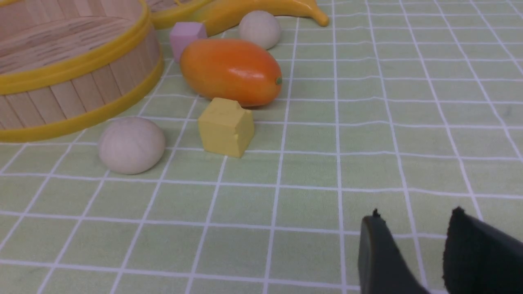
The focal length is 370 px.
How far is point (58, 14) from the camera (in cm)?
47.7
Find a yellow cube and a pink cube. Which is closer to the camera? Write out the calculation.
Yellow cube: at (226, 121), depth ≈ 30.1 cm
Pink cube: at (188, 32), depth ≈ 42.2 cm
Depths: 30.1 < 42.2
Answer: yellow cube
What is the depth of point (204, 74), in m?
0.35
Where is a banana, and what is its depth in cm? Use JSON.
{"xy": [220, 15], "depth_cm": 48.6}
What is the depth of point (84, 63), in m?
0.33
